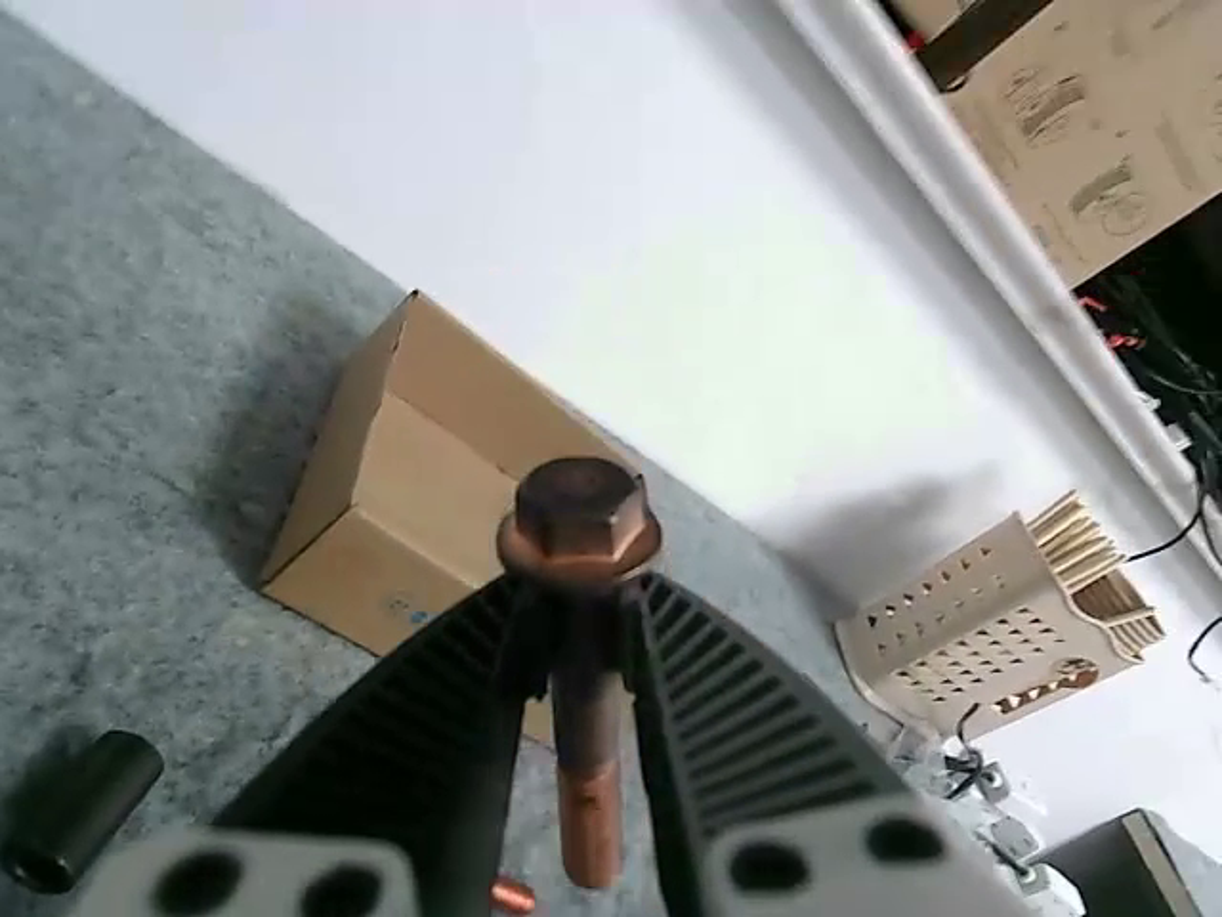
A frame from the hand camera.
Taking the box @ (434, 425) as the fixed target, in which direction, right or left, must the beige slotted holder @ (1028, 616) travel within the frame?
left
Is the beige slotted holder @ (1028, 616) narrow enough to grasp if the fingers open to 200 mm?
yes
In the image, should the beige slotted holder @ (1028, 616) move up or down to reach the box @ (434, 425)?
up
